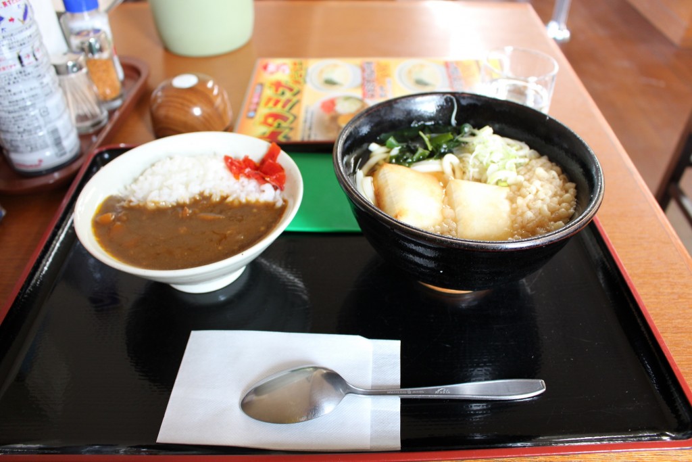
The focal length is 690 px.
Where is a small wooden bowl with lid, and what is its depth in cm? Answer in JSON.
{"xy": [190, 106], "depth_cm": 60.4}
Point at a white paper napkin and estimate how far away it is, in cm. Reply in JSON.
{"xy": [270, 355], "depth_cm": 43.8}
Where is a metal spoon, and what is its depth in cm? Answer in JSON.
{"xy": [334, 388], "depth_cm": 41.1}
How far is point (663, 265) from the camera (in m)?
0.503
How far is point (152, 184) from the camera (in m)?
0.515
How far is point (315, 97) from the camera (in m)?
0.709
